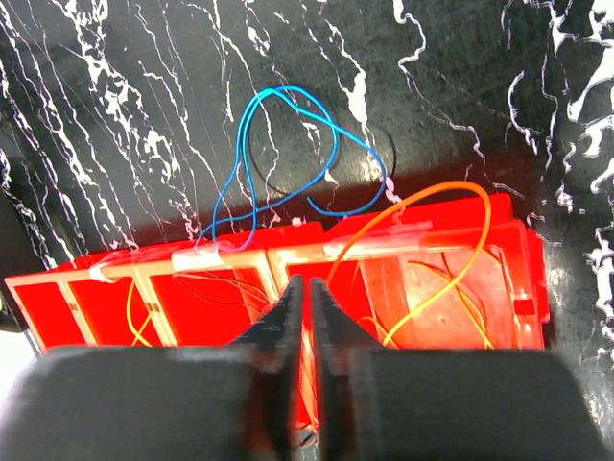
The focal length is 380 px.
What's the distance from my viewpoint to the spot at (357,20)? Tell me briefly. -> The spot at (357,20) is at a depth of 210 mm.
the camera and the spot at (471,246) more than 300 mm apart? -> No.
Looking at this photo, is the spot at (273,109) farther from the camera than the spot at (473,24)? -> Yes.
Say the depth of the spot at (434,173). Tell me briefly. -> The camera is separated from the spot at (434,173) by 219 mm.
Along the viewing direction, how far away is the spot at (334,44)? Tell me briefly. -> The z-distance from the camera to the spot at (334,44) is 220 mm.
